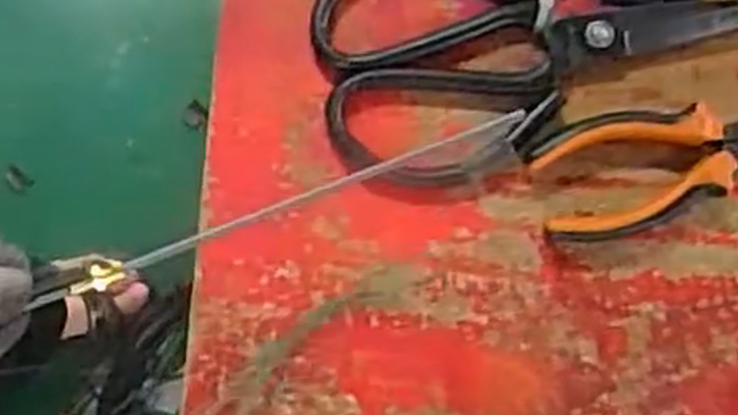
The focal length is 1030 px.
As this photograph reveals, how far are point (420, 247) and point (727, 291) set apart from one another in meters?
0.140

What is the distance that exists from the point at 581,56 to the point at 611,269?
0.099 meters

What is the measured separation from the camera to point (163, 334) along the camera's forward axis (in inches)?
45.79

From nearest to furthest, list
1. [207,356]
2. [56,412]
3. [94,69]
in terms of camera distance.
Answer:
[207,356] → [56,412] → [94,69]

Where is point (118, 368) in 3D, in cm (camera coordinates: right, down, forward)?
(-28.2, 18.1, 115.7)

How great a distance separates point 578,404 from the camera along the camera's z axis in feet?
1.516

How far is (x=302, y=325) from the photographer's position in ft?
1.504

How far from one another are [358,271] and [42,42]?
93.6cm

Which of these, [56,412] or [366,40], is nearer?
[366,40]

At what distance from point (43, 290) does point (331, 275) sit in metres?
0.144

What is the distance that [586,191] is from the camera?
0.477m

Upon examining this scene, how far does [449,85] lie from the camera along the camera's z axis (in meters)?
0.474

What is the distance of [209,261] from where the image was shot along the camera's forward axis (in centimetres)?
45.8

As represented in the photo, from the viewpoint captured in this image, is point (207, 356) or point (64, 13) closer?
point (207, 356)

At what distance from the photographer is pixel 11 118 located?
124.4cm

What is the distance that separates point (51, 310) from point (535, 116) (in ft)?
2.662

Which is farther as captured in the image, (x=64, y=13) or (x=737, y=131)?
(x=64, y=13)

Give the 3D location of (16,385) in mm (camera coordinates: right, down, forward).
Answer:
(-392, 198, 1139)

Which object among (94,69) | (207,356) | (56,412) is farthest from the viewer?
(94,69)

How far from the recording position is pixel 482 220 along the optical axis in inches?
18.54

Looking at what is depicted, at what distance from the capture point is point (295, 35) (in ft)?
1.549

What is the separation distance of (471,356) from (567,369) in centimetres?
4.3

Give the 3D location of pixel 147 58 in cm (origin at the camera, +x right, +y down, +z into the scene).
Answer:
(-27.7, -18.7, 127.2)
